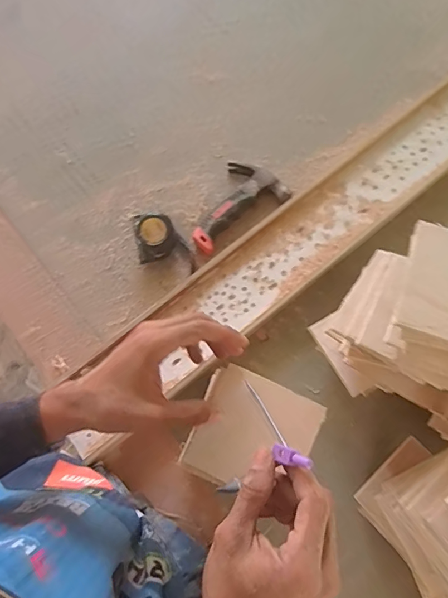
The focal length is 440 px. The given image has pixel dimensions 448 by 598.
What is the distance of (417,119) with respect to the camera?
0.668 metres

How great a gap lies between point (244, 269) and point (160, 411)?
0.296 meters

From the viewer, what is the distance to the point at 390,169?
2.135ft

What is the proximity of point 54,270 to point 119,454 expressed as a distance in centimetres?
27.6

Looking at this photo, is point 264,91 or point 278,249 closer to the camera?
point 278,249

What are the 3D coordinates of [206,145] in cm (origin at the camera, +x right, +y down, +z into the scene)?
(-2.8, -24.1, 69.0)

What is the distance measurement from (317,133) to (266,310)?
30.7cm

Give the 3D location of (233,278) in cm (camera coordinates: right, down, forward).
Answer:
(1.3, -2.9, 61.0)

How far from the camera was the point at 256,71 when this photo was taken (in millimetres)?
722

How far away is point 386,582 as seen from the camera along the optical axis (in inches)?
19.77

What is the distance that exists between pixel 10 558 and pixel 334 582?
219mm

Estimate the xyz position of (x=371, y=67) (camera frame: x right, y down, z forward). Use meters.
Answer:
(0.243, -0.380, 0.720)

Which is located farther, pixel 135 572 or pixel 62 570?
pixel 135 572

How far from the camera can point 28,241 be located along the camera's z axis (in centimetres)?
64.7

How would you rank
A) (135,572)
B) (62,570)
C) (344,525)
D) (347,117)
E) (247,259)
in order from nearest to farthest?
(62,570) < (135,572) < (344,525) < (247,259) < (347,117)

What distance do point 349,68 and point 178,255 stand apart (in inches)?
16.60

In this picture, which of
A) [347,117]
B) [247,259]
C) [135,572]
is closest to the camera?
[135,572]

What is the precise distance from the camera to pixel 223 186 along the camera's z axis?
670mm

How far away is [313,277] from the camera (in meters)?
0.600

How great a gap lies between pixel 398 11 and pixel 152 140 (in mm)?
478

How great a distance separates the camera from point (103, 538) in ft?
1.255

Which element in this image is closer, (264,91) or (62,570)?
(62,570)

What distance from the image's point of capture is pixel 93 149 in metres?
0.694
